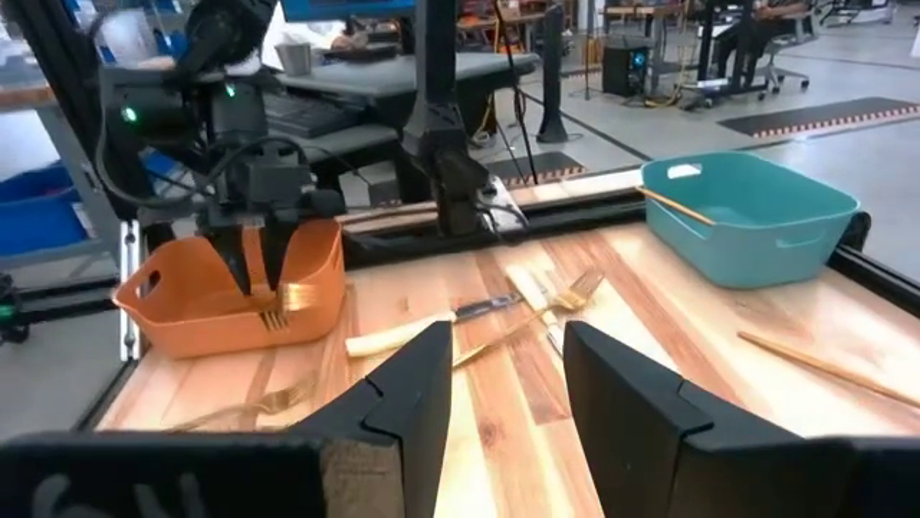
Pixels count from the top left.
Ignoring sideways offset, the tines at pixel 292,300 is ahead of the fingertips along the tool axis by 11.5 inches.
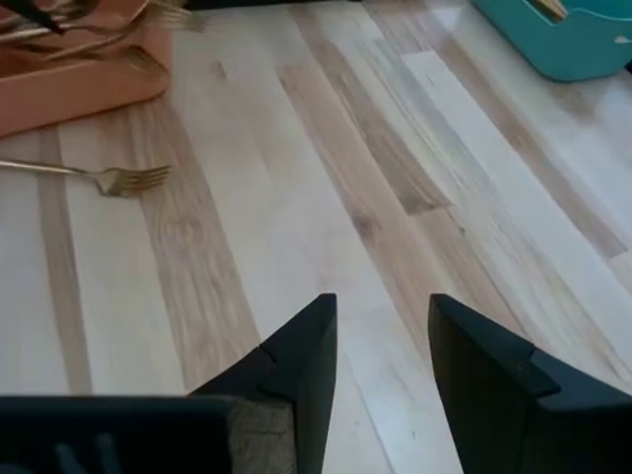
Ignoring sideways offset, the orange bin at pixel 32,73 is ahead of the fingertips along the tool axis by 7.9 inches.
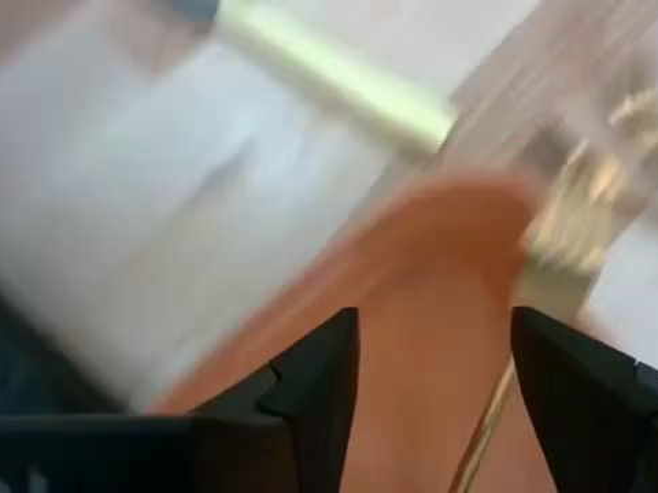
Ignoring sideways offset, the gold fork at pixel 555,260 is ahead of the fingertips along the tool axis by 3.8 inches.
